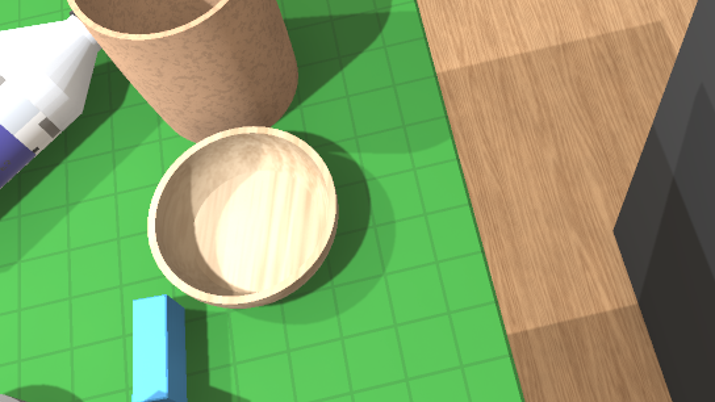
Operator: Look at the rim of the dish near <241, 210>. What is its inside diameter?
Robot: 9.8cm
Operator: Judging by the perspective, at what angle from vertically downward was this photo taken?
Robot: 25°
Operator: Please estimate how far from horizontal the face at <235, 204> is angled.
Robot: 0°
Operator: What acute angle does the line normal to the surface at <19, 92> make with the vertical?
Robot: 44°
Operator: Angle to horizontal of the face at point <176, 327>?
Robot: 90°
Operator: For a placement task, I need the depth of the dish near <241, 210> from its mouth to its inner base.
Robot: 2.9cm
